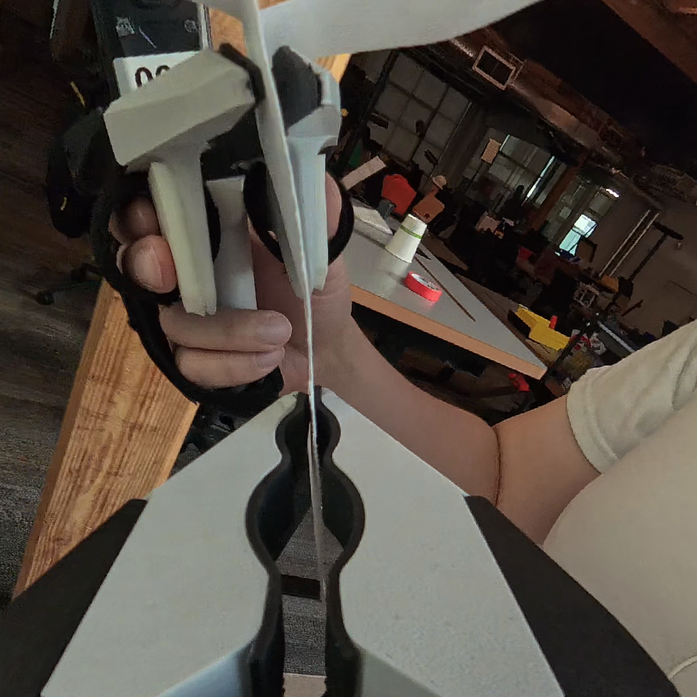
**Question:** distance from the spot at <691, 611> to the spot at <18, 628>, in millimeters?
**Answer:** approximately 282 millimetres

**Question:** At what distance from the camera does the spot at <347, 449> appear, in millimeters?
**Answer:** approximately 106 millimetres

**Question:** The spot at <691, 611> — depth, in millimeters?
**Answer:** approximately 244 millimetres

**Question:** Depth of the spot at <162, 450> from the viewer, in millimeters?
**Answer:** approximately 853 millimetres

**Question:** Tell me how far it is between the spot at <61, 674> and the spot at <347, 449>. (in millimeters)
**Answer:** approximately 62 millimetres

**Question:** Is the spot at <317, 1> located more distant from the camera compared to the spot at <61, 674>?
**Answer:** yes

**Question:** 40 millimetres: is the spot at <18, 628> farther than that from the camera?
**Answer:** yes

